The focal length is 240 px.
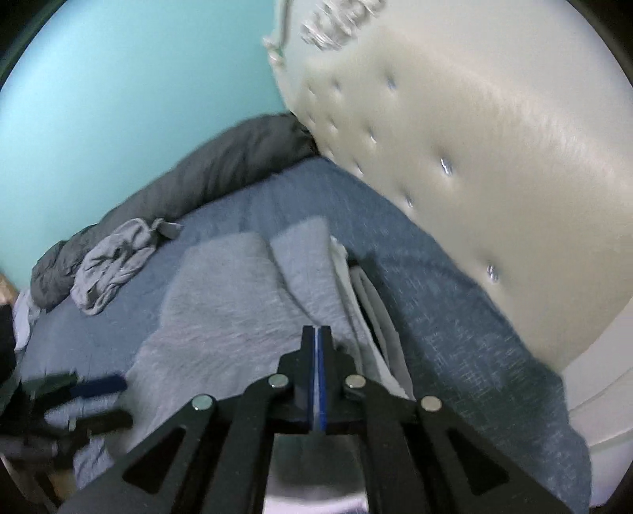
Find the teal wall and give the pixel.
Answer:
(119, 79)

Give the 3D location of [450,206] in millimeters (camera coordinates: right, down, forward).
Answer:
(169, -83, 266)

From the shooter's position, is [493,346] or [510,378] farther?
[493,346]

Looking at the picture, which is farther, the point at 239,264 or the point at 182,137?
the point at 182,137

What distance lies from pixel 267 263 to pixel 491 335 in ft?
0.835

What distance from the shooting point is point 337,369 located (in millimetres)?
88

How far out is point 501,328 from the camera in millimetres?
210

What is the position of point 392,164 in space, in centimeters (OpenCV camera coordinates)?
(12.5, -17.8, 36.3)

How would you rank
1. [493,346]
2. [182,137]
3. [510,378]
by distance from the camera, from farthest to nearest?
[182,137], [493,346], [510,378]

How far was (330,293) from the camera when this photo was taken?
181 mm

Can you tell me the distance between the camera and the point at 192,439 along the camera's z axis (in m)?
0.047

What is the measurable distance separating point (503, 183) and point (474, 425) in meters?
0.226

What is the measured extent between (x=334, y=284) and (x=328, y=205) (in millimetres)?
358

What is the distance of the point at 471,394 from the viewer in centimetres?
18.0

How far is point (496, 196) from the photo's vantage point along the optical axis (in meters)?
0.182

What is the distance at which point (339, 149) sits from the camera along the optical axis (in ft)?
1.866

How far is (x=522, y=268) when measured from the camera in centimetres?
17.9

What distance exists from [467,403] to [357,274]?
0.192 meters
